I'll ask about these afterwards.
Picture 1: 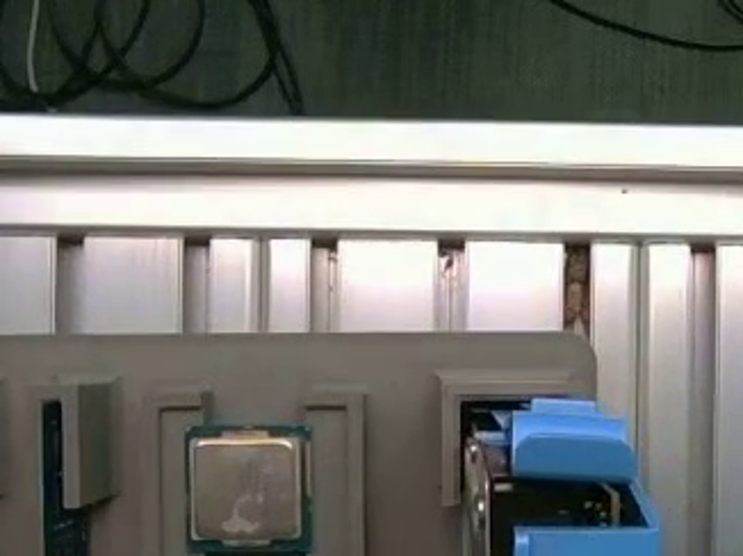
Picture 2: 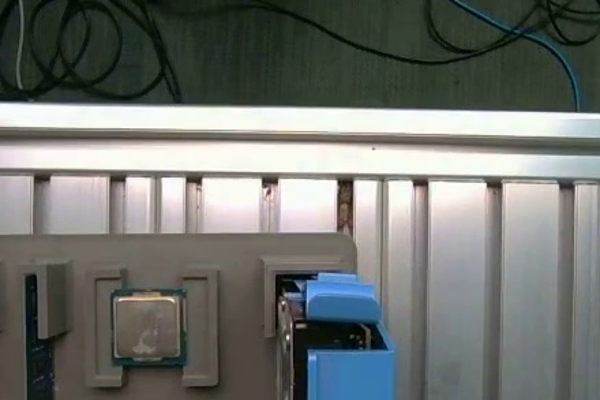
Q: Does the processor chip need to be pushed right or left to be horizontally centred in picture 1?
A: Right
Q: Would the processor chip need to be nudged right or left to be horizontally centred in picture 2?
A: Right
